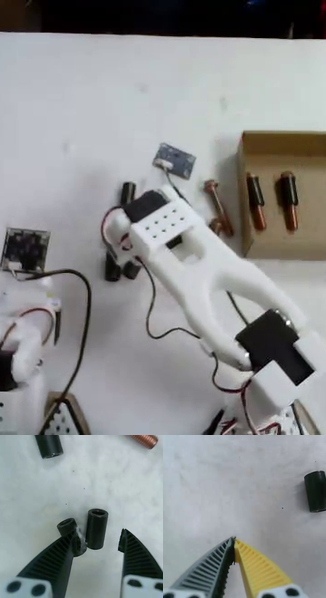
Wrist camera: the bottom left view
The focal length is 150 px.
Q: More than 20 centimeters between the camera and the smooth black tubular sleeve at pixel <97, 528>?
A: no
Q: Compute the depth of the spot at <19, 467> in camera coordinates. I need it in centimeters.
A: The range from the camera to the spot at <19, 467> is 16.2 centimeters.
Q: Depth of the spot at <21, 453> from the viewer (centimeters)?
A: The distance from the camera to the spot at <21, 453> is 15.7 centimeters.
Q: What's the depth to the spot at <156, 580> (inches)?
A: The spot at <156, 580> lies at roughly 3.0 inches from the camera.
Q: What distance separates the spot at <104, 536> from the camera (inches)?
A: The spot at <104, 536> sits 6.3 inches from the camera.
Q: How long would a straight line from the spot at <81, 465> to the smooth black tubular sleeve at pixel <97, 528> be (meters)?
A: The segment joining the spot at <81, 465> and the smooth black tubular sleeve at pixel <97, 528> has a length of 0.064 meters.
